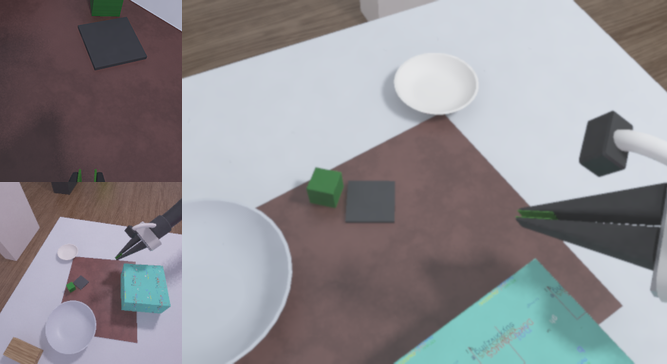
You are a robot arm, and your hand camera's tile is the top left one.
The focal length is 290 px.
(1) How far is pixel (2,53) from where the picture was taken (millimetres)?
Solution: 272 mm
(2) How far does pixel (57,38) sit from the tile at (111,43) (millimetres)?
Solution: 53 mm
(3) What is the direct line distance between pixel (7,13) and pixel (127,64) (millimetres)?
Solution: 131 mm
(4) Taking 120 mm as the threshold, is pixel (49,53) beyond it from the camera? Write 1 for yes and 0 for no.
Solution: 1
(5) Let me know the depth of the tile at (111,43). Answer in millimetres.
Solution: 285 mm
